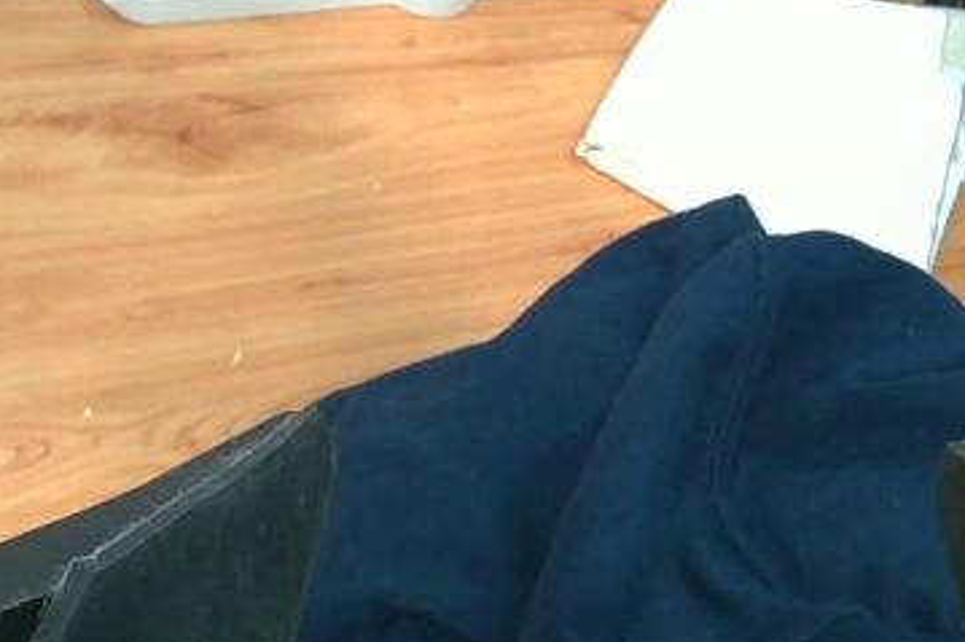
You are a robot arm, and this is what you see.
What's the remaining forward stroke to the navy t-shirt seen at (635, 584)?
Around 1.0 inches.
